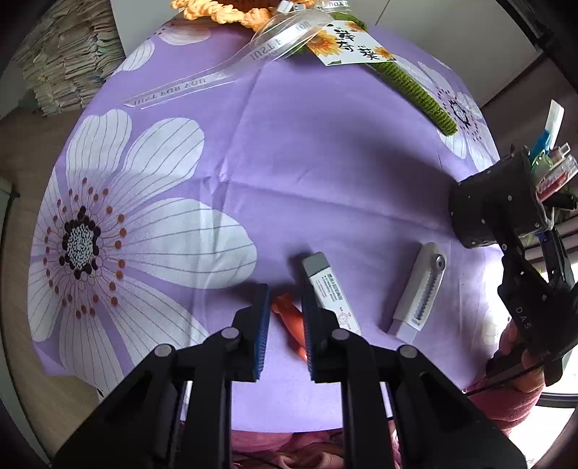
> How far is the surface at (131, 90) from me, looking through this camera (inches)?
5.4 inches
> What's the depth to the surface at (288, 93) (inches)?
6.5 inches
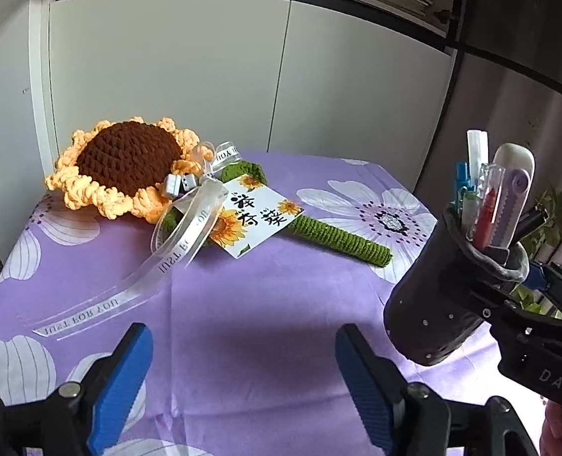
> How far is the surface at (38, 253) from me, looking through this camera (inches)?
9.5 inches
> What's the depth to the surface at (307, 366) (inches)?
8.4 inches
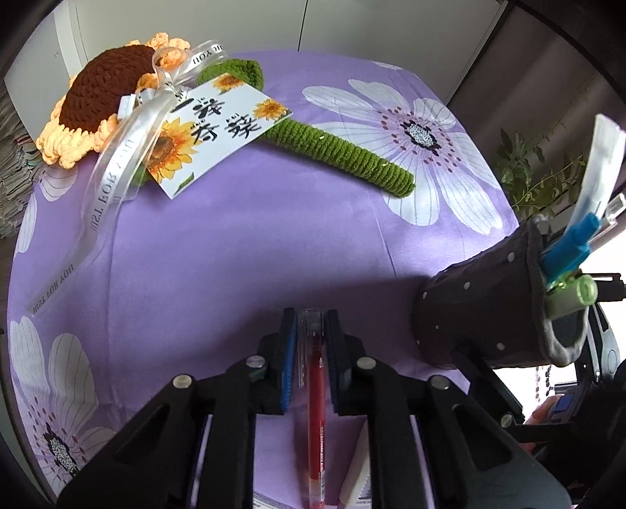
> How far is the surface at (490, 150) from me, looking through this camera (inches)?
22.0 inches
> What's the depth to the surface at (221, 317) (inches)?
5.0 inches
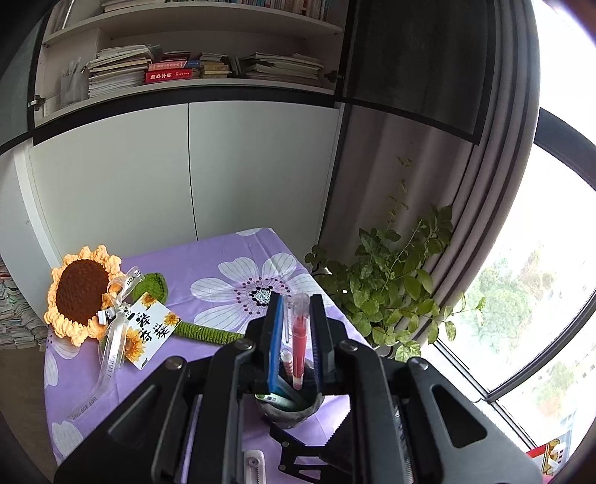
> How far is the surface at (383, 269) from me, looking through this camera (inches)?
21.9 inches
> What's the depth to the surface at (425, 270) (inches)?
26.3 inches
